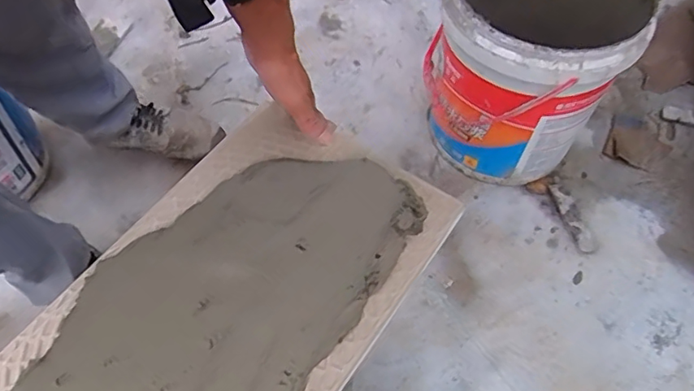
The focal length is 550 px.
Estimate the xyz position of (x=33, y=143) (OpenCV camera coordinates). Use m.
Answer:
(-0.577, -0.095, 0.995)

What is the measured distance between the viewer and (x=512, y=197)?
1.04 metres

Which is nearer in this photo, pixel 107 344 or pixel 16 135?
pixel 107 344

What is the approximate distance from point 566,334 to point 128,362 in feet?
2.24

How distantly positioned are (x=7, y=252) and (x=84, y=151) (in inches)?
18.02

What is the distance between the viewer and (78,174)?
1024mm

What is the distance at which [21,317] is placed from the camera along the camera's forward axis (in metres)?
0.90

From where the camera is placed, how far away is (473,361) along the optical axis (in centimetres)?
85.4

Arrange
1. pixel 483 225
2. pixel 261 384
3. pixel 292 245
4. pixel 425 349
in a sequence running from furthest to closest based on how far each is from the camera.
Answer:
pixel 483 225
pixel 425 349
pixel 292 245
pixel 261 384

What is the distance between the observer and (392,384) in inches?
32.84

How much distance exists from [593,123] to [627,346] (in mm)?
485

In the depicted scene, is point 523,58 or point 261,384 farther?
point 523,58

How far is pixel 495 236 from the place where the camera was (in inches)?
39.00

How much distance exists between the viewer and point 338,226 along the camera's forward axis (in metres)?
0.56

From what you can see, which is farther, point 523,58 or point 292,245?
point 523,58

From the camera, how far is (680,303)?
3.016 ft

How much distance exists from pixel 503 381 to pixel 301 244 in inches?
18.54

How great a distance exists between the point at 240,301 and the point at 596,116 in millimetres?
926

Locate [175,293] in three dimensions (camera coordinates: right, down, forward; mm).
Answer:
(-169, 97, 529)

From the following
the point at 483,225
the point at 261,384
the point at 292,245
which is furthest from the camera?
the point at 483,225

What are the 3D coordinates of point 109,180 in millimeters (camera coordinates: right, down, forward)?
(-447, -27, 1018)

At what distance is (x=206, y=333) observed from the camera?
0.51 m

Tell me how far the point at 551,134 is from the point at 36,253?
0.78 meters
